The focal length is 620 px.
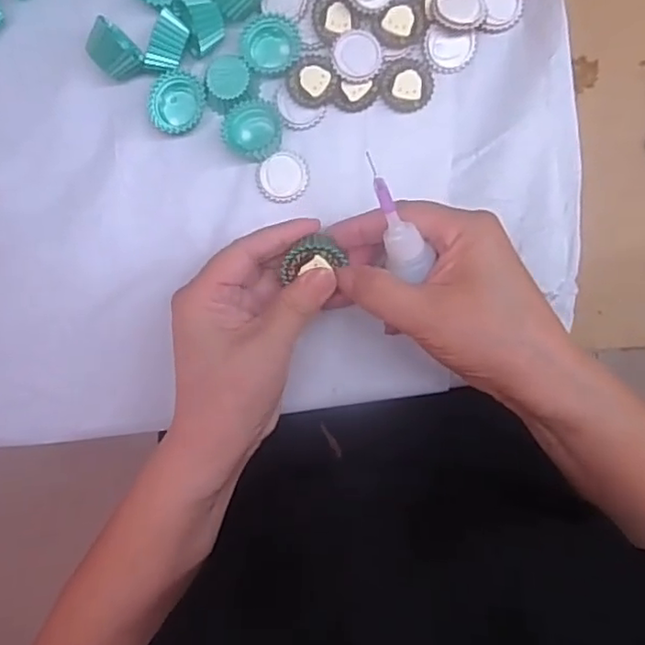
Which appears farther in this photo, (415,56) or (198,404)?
(415,56)

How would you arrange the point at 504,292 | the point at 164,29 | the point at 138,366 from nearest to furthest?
the point at 504,292 < the point at 164,29 < the point at 138,366

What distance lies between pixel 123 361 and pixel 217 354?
0.094m

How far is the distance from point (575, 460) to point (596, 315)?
0.291ft

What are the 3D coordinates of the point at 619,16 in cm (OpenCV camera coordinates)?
(16.1, -16.7, 35.3)

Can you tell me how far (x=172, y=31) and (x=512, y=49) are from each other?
0.599 ft

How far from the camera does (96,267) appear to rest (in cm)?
34.6

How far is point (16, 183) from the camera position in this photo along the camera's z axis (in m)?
0.342

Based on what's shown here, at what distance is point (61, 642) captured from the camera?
31.6cm

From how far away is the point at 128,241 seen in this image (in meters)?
0.346

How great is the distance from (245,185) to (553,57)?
176 millimetres

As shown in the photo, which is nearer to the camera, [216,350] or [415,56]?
[216,350]

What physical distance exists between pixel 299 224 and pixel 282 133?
2.52 inches

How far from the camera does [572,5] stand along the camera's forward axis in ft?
1.154

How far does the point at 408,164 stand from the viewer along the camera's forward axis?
34.9 centimetres

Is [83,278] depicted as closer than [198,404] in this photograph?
No

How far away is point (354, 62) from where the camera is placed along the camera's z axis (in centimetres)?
33.9

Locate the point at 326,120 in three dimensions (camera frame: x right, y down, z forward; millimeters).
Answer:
(1, -113, 344)

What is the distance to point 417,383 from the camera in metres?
0.358

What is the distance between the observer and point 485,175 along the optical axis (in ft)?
1.134

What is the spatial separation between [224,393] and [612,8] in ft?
0.971

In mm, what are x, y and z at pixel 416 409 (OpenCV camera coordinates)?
(82, 77, 561)

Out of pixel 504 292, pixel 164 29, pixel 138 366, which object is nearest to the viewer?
pixel 504 292
